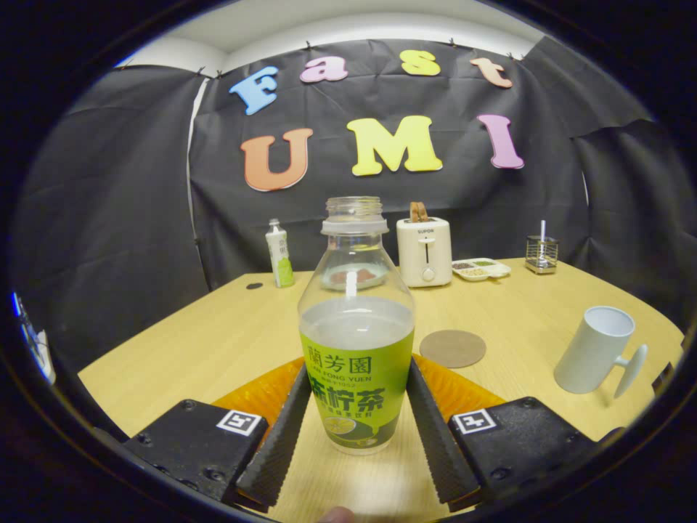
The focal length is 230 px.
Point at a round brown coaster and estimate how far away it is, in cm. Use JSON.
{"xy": [452, 347], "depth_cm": 28.3}
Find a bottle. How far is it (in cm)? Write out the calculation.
Pixel: (356, 302)
Edges: (299, 325), (414, 325)
Size in the image = 414 - 299 = 115 px
Actual size: about 5.3 cm
Depth = focal length * actual size / size in the image = 230 * 5.3 / 115 = 10.6 cm
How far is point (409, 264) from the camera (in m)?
0.528
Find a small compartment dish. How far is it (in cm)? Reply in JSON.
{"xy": [475, 269], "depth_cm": 56.7}
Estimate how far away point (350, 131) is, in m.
0.759
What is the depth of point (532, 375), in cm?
18.3
